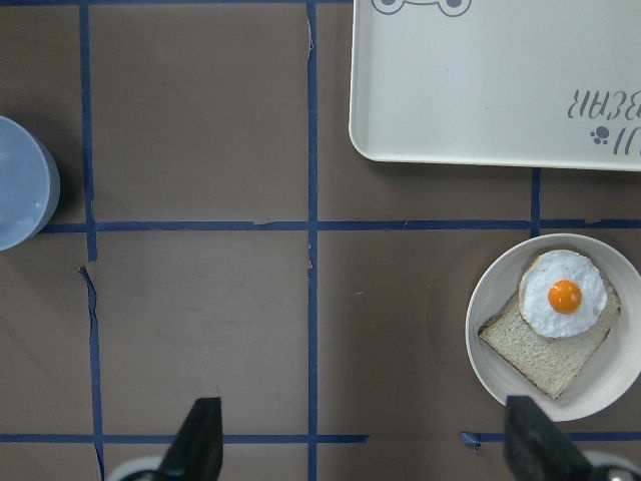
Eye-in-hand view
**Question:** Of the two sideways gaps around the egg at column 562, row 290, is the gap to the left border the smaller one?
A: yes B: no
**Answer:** B: no

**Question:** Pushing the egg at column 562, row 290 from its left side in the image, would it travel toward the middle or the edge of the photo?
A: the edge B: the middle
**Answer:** A: the edge

